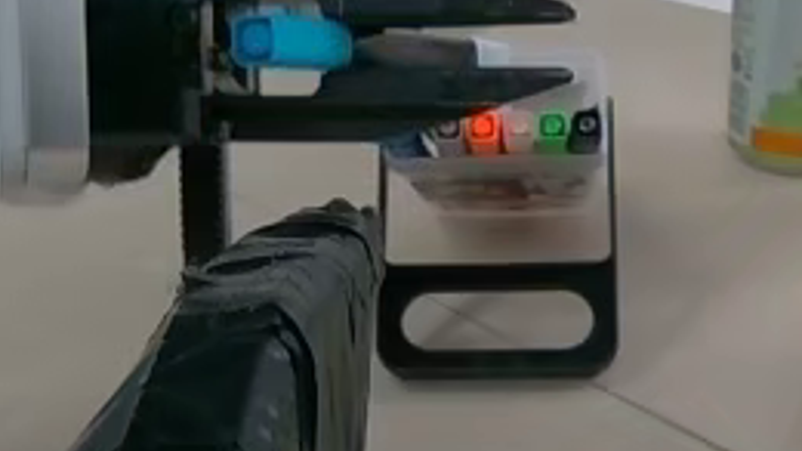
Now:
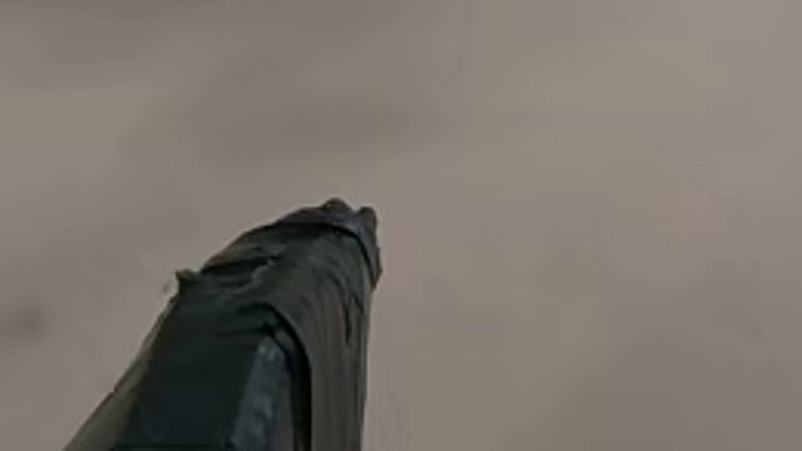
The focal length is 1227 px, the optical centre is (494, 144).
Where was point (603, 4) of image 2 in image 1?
out of view
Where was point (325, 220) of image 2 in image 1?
on the gripper
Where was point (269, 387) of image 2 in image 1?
on the gripper
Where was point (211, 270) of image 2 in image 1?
on the gripper
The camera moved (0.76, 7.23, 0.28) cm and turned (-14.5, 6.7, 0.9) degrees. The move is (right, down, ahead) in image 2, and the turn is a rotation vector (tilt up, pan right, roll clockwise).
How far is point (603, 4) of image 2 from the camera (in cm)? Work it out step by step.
Same point in image 1: out of view, so can't triangulate
Estimated depth ≈ 30.0 cm
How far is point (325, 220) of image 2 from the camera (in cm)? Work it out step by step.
Same point in image 1: it moves with the camera, so can't triangulate
Estimated depth ≈ 9.8 cm
